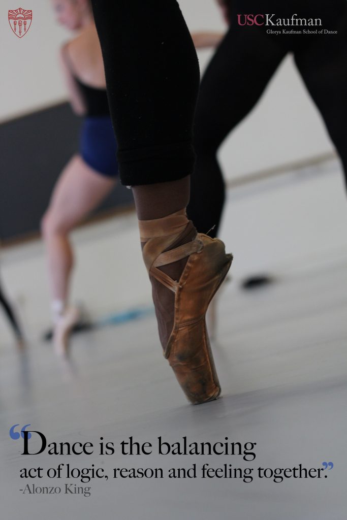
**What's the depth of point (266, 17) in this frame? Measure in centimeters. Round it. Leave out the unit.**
229

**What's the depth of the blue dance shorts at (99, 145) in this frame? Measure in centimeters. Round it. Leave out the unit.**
390

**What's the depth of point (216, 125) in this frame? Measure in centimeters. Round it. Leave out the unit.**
236

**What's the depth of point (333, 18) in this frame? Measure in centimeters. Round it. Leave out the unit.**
226

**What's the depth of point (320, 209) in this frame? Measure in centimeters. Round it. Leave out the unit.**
570

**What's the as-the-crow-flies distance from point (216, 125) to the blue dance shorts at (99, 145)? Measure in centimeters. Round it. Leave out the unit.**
160

